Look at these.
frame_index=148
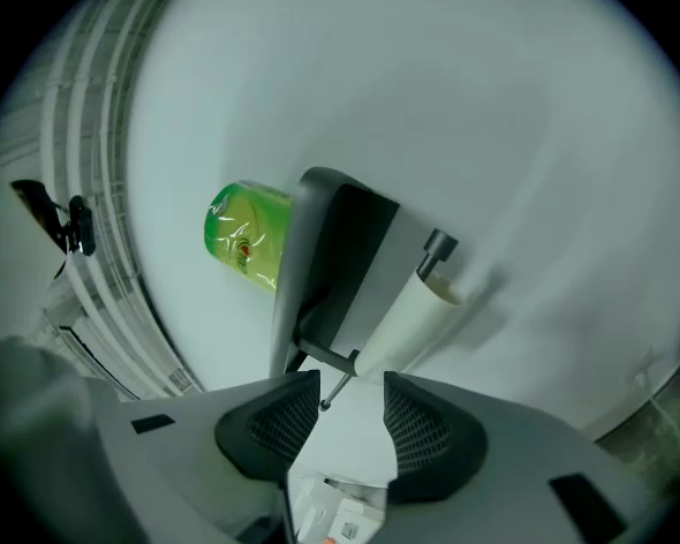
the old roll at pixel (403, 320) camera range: 102 millimeters
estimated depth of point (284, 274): 110 millimeters
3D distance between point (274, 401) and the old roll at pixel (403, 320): 84 millimeters
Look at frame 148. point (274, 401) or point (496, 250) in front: Point (274, 401)
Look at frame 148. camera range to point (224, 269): 305 millimeters
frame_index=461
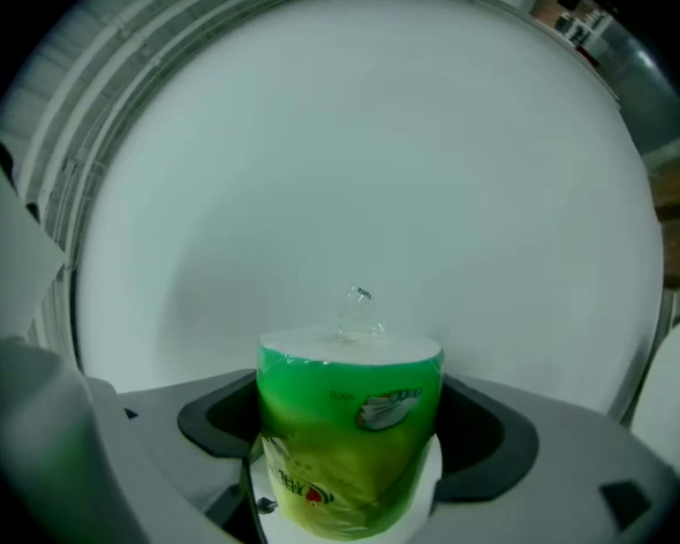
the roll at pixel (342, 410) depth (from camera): 52 millimeters
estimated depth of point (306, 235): 169 millimeters
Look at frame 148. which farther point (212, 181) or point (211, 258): Point (211, 258)
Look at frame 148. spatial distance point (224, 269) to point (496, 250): 409 millimeters
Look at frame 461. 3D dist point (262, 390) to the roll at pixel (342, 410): 39 millimeters
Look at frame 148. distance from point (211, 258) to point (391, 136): 368 millimeters
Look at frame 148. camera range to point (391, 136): 130 millimeters
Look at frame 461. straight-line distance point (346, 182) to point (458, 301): 159 millimeters
